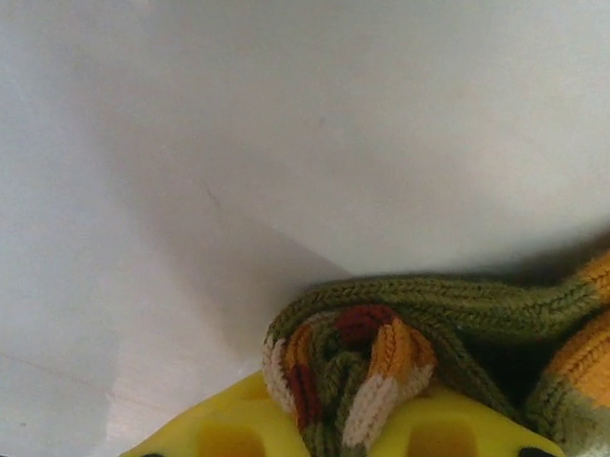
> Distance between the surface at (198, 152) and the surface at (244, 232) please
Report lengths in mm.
15 millimeters
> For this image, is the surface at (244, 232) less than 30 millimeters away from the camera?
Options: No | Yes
No
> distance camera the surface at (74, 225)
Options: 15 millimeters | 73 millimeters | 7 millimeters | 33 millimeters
73 millimeters
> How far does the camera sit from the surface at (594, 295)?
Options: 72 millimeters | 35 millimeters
72 millimeters
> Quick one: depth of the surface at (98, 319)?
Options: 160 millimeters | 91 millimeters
91 millimeters
